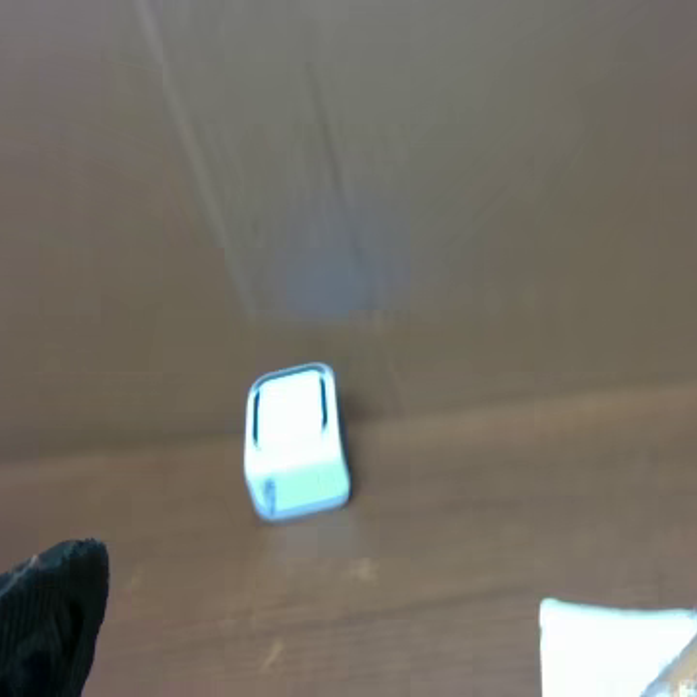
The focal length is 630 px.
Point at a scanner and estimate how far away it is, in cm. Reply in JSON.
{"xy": [299, 444], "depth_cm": 57.1}
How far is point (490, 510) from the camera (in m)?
0.53
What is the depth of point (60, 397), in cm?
78.9
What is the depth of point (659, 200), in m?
0.56
